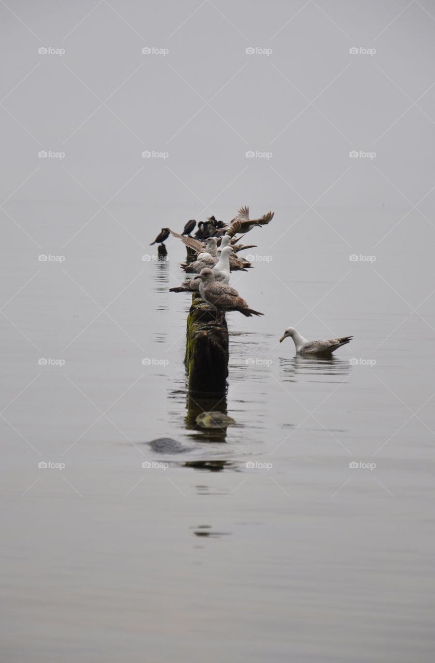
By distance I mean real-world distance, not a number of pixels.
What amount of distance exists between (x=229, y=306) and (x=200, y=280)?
3.32 feet

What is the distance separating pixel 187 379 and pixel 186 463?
5178 millimetres

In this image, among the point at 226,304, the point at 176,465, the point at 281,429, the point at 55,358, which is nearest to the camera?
the point at 176,465

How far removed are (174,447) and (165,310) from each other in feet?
48.8

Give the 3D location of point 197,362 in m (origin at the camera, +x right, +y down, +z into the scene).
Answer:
(-0.30, 0.47, 14.07)

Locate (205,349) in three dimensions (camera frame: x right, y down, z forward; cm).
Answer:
(-18, 27, 1390)

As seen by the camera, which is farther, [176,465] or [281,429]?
[281,429]

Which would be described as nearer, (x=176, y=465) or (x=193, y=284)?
(x=176, y=465)

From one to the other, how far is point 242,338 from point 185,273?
17.3 m

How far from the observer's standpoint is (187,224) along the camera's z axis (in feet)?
127

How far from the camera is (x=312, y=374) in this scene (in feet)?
54.7

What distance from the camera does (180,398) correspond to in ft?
45.4

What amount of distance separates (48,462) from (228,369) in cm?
629

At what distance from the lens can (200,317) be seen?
14.9m

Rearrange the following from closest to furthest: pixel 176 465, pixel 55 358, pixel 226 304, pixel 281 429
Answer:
1. pixel 176 465
2. pixel 281 429
3. pixel 226 304
4. pixel 55 358

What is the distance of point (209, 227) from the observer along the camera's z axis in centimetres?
3522

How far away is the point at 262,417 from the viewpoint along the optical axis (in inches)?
510

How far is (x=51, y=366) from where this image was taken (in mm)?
16312

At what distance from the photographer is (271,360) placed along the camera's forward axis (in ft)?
58.7

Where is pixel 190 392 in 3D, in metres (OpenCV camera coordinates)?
(-0.43, 0.95, 14.32)

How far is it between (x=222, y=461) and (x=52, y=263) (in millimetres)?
32461

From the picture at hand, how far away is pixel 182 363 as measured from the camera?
17.2 m

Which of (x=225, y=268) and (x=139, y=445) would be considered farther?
(x=225, y=268)
